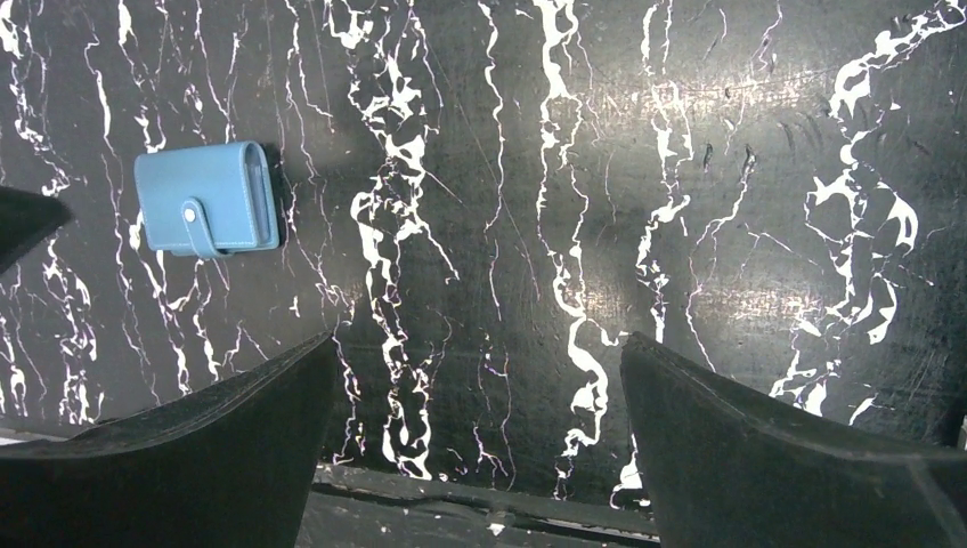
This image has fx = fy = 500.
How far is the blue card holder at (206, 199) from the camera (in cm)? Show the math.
Real size ≈ 7.8 cm
Edges: (198, 147), (214, 256)
Apparent size = √((214 - 198)² + (256 - 147)²) = 110 px
Distance from the camera = focal length · real size / apparent size = 500 · 7.8 / 110 = 35.5 cm
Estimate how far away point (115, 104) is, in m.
0.383
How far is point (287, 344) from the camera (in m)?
0.385
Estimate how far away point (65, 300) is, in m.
0.449
